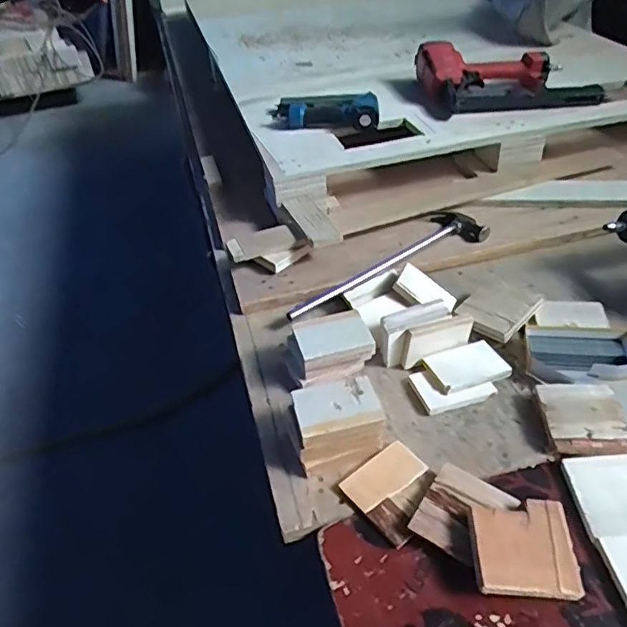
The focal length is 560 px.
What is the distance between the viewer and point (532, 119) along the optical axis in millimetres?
1009

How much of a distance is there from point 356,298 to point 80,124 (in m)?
1.795

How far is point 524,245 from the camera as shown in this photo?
0.898 meters

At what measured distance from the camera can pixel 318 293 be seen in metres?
0.818

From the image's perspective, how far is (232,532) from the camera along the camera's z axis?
1.288 m

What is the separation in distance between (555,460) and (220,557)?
0.900 metres

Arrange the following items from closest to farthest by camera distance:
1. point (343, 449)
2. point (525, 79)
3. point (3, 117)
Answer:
1. point (343, 449)
2. point (525, 79)
3. point (3, 117)

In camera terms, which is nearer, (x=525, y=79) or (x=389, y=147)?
(x=389, y=147)

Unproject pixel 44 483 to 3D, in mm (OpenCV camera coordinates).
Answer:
(-622, 393, 1299)

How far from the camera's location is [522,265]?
0.870 meters

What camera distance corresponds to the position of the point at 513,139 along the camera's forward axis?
1003mm

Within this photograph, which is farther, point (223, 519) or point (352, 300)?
point (223, 519)

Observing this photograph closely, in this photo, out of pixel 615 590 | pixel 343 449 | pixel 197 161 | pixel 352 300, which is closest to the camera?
pixel 615 590

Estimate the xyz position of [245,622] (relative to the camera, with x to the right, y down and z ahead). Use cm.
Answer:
(-14.3, 65.3, 118.7)

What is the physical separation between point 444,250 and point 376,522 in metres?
0.461

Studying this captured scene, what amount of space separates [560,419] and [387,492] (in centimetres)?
20.8

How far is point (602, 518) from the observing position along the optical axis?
1.785 ft

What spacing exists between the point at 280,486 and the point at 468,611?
220 millimetres

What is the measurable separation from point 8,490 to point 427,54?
1.310 meters

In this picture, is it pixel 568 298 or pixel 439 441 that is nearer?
pixel 439 441

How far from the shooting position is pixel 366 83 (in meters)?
1.216

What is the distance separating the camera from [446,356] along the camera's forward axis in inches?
28.09

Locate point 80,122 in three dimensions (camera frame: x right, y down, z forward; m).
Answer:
(-0.885, -0.724, 2.133)
